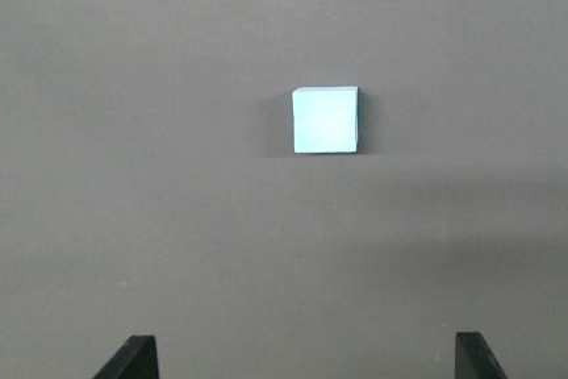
the light blue block width estimate (inches): 2.4
the light blue block observed depth (inches): 19.5
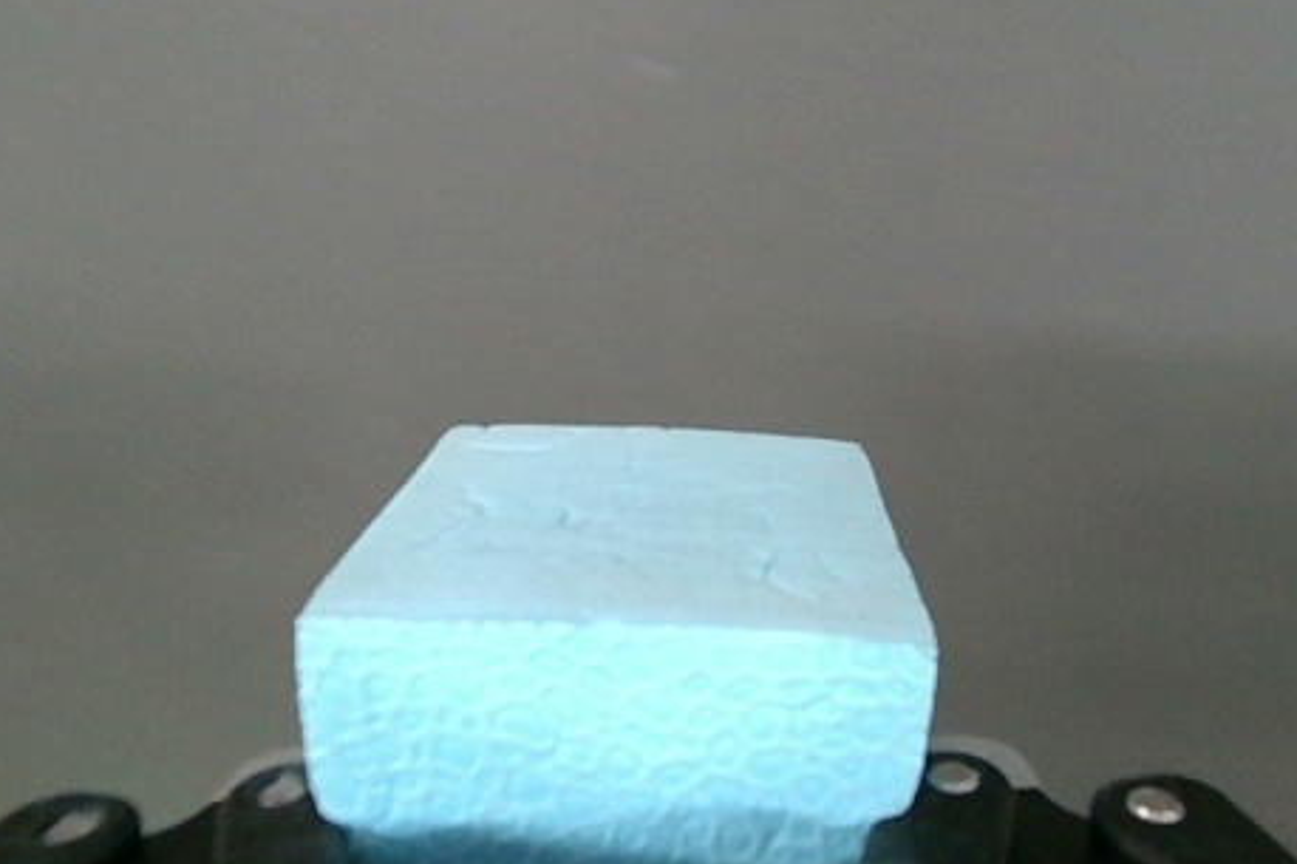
the light blue block located at (613, 641) observed depth (inches): 4.3
